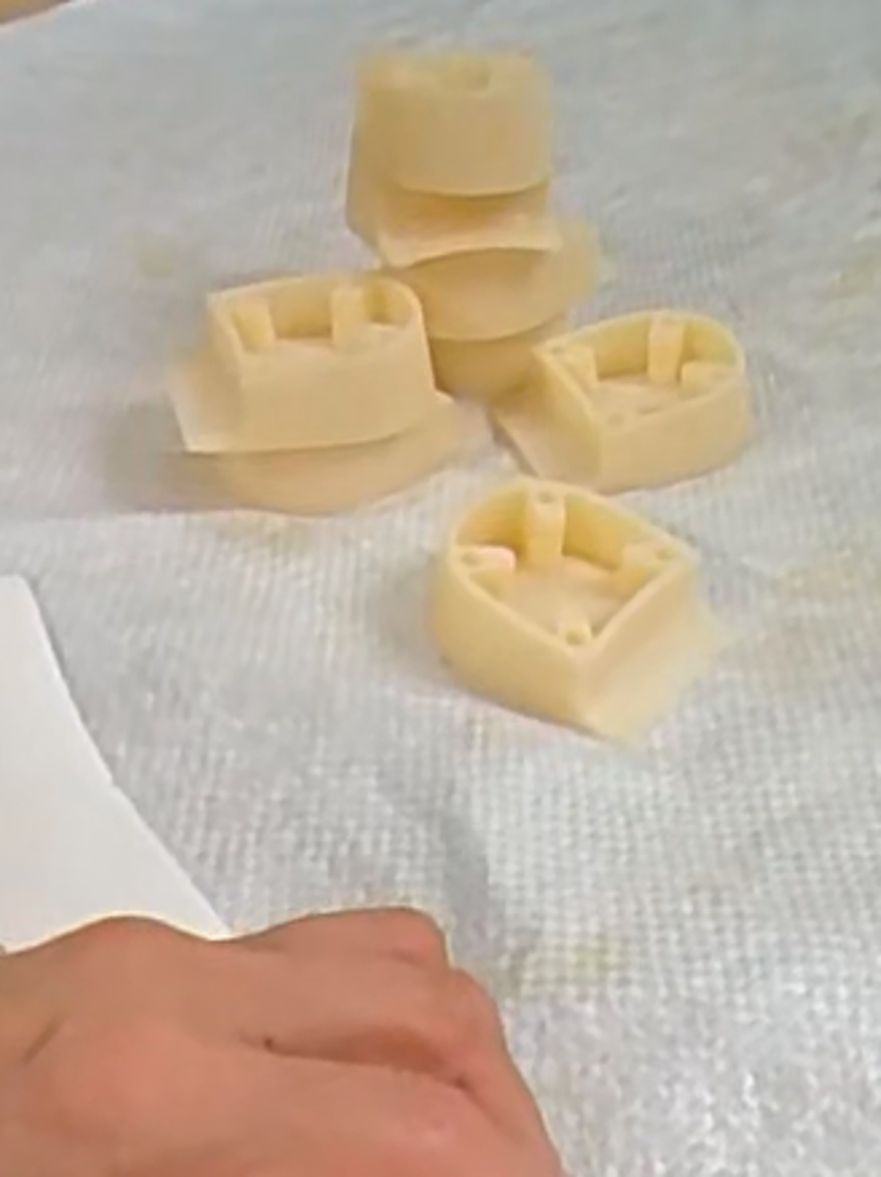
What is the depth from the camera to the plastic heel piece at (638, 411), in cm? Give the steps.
Edge pixels: (492, 404), (751, 403)
Real size parallel to the image plane ≈ 6.7 cm
Size in the image = √((751 - 492)² + (404 - 403)²) = 259 px
Focal length ≈ 1510 px
Depth = focal length × real size / size in the image = 1510 × 6.7 / 259 = 39.1 cm
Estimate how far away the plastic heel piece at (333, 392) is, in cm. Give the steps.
Edge pixels: (171, 400), (454, 402)
Real size parallel to the image plane ≈ 6.9 cm
Size in the image = √((454 - 171)² + (402 - 400)²) = 283 px
Depth = focal length × real size / size in the image = 1510 × 6.9 / 283 = 36.8 cm
